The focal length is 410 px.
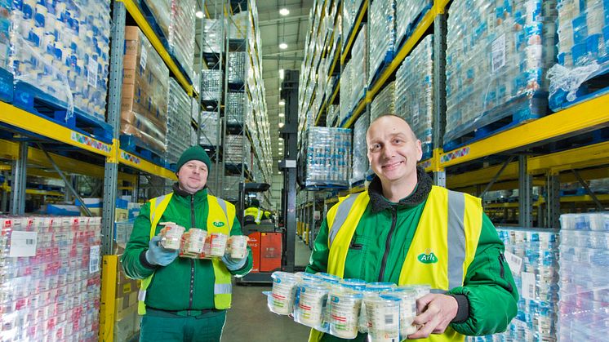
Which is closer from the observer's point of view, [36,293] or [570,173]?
[36,293]

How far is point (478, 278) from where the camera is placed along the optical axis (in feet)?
4.83

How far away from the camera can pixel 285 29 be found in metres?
23.1

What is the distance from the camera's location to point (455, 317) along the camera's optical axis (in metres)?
1.28

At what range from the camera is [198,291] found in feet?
8.70

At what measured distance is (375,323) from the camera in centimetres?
127

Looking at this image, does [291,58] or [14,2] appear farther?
[291,58]

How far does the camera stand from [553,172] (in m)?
3.63

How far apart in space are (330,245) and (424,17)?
2.98 m

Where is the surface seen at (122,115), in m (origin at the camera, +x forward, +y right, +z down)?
(3.86, -1.71, -0.52)

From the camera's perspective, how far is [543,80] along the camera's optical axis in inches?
86.7

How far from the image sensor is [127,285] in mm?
3996

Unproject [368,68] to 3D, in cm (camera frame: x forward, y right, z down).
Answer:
(640, 100, -161)

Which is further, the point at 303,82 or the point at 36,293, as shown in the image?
the point at 303,82

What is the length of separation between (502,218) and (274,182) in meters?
40.3

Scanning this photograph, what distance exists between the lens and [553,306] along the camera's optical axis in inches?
85.4

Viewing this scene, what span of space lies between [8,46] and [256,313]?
518cm

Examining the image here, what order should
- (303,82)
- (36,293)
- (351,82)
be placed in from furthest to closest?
(303,82) > (351,82) > (36,293)

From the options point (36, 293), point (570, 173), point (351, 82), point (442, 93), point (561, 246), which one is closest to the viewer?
point (561, 246)

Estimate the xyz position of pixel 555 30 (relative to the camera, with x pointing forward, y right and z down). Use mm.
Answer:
(2227, 1363, -763)

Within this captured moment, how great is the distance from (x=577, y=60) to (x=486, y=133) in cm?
99

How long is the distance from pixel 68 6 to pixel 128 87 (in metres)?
1.11

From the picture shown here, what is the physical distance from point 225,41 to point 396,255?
429 inches
